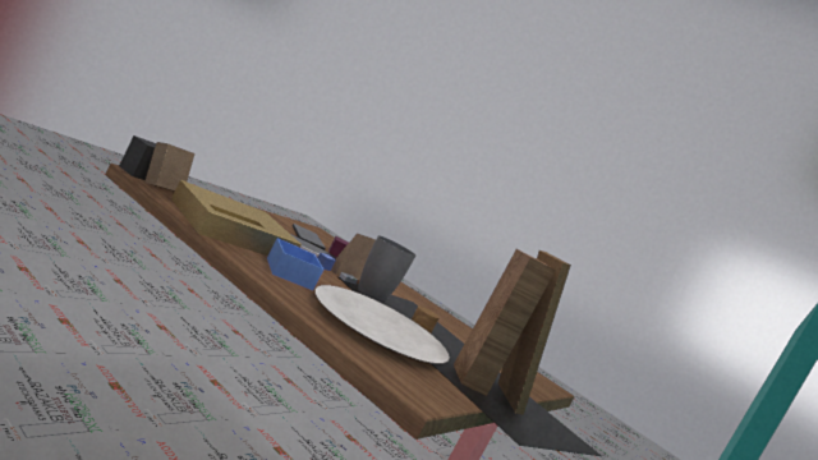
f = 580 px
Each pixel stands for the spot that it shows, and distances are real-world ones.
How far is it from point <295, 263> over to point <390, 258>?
213 millimetres.

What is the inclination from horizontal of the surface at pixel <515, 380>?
78°.

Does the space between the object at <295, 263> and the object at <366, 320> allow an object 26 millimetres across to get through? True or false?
False.

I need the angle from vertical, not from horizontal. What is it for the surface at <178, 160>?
15°.

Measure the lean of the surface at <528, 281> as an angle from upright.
0°.

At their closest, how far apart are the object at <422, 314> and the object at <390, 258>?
73 millimetres.

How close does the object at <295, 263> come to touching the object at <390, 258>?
118 millimetres.

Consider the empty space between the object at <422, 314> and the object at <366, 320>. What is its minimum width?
8 millimetres.

